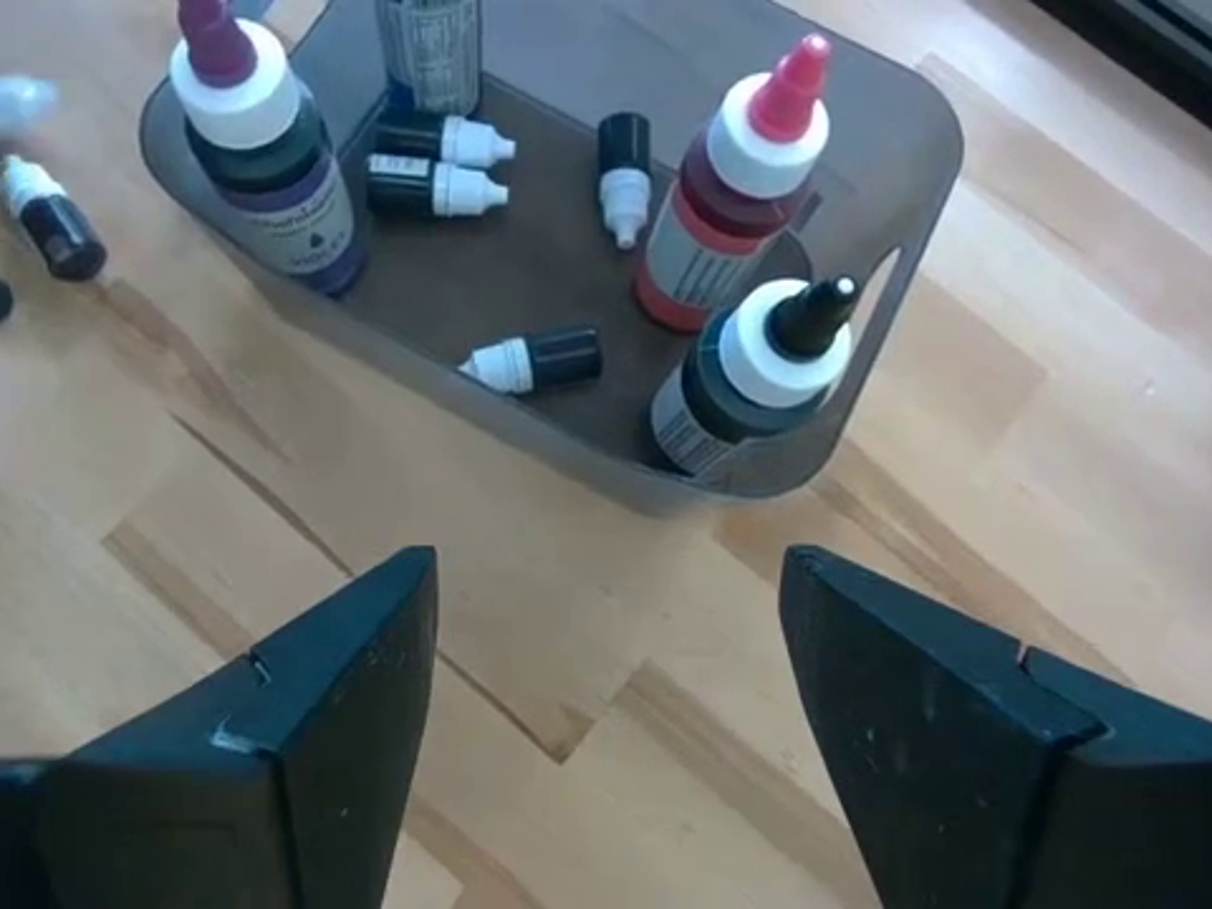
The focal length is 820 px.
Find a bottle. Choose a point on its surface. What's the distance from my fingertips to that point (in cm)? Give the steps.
Where the fingertips would meet: at (631, 594), depth ≈ 10.9 cm
Bottle: at (738, 193), depth ≈ 21.1 cm
Forward = object depth - fingertip depth = 21.1 - 10.9 = 10.2 cm
Right of the fingertips ≈ 3.7 cm
Down from the fingertips ≈ -8.5 cm
Distance = √(forward² + right² + down²) = √(10.2² + 3.7² + (-8.5)²) = 13.8 cm
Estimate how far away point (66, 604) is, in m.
0.26
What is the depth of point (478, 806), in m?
0.25
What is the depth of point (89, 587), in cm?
25.9
